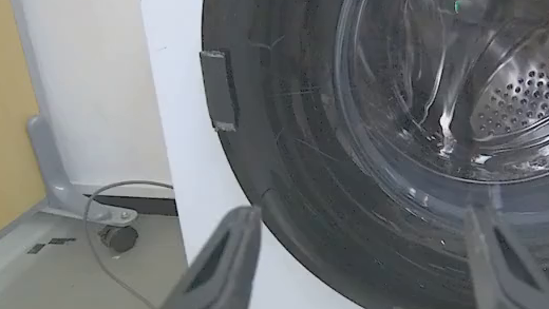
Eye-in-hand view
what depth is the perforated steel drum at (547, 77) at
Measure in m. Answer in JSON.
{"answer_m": 0.416}
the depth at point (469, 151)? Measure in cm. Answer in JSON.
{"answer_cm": 45.8}
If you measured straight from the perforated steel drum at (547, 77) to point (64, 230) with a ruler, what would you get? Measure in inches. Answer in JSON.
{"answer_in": 41.8}
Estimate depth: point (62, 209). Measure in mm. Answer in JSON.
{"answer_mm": 1162}
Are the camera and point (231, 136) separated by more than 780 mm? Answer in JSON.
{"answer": false}
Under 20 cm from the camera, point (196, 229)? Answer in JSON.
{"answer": false}
